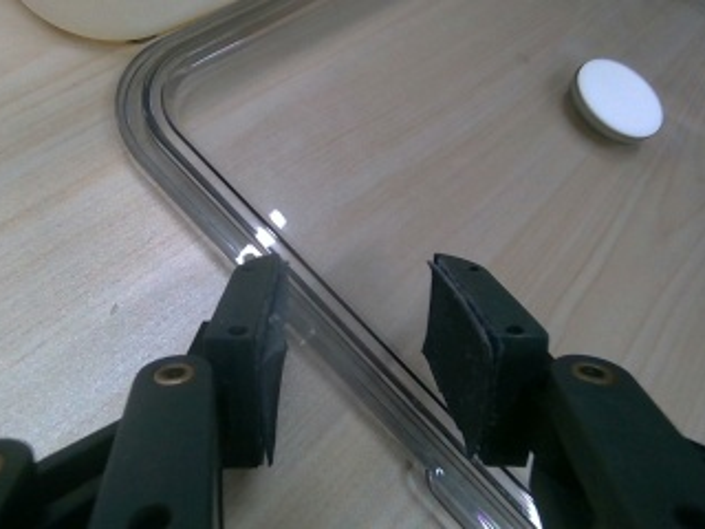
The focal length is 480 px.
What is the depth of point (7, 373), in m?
0.09
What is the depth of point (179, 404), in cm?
6.2
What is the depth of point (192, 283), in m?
0.11
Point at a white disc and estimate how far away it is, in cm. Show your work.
Pixel: (617, 100)
Edge pixels: (582, 67), (651, 135)
Size in pixels = √((651 - 582)² + (135 - 67)²) = 97 px
True size ≈ 3.6 cm
Distance from the camera = focal length · true size / size in pixels = 480 · 3.6 / 97 = 17.8 cm
